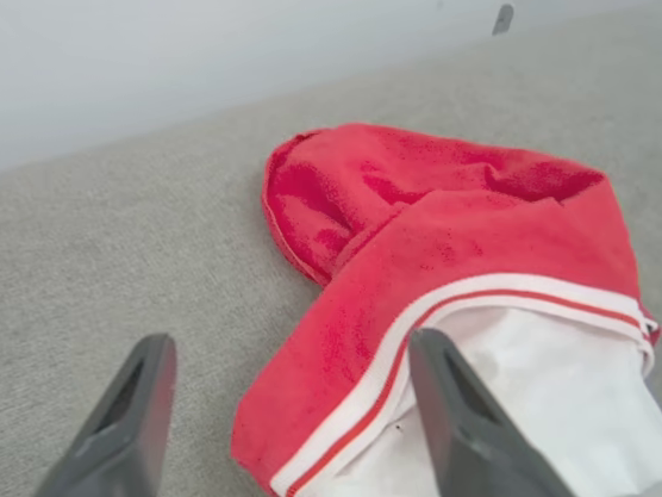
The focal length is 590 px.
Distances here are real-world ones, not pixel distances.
1. Any idea how far point (501, 174) is from point (247, 215)? A rough figure will do.
6 in
2. Out of point (361, 153) and point (379, 76), which one is the farther away?
point (379, 76)
3. please estimate depth for point (491, 330)
A rough figure will do.
8 in
4. Which has more distance from the camera: point (247, 215) or point (612, 72)?
point (612, 72)
5. What is the distance between the camera and point (501, 174)? A rough figure will do.
12 in
6. What's the camera depth reading for point (219, 242)? A rough figure will do.
13 in
